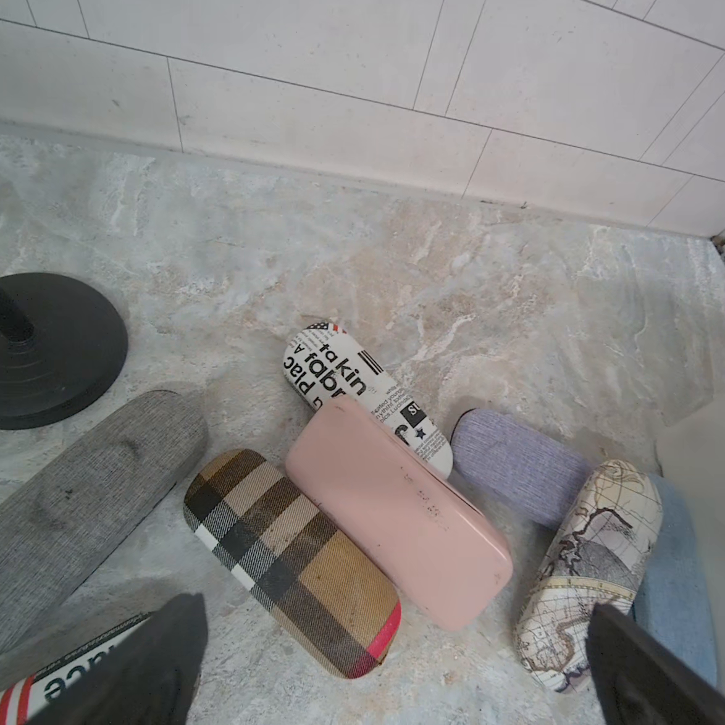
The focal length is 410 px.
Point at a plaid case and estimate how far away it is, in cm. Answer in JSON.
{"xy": [292, 559], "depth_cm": 25.5}
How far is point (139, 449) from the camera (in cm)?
25.9
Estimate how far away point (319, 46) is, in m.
0.38
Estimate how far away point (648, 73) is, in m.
0.43
